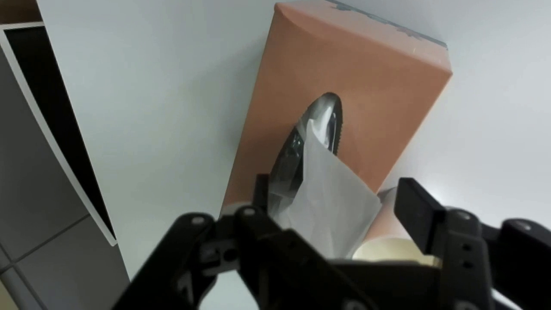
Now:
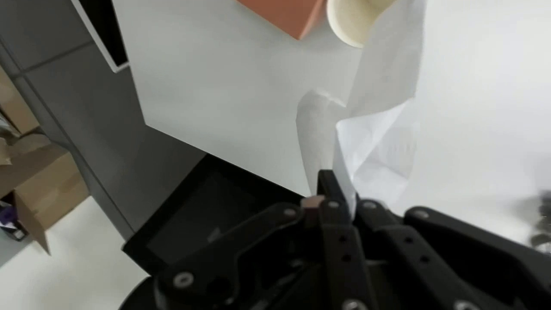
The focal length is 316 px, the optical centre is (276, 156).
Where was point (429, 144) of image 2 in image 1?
out of view
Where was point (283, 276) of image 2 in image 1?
on the gripper
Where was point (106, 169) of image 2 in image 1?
out of view
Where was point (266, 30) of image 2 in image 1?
hidden
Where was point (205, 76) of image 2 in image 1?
hidden
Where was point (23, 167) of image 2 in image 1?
out of view
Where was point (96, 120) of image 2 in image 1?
[92, 298]
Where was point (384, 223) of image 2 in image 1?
on the gripper
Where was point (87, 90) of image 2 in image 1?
[84, 266]
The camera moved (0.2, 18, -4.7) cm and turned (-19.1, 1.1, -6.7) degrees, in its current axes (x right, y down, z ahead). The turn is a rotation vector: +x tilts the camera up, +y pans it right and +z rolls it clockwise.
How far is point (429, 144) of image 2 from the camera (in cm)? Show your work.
In image 1: out of view, so can't triangulate
Depth ≈ 52.7 cm
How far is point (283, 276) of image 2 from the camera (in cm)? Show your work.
In image 1: it moves with the camera, so can't triangulate
Depth ≈ 11.9 cm
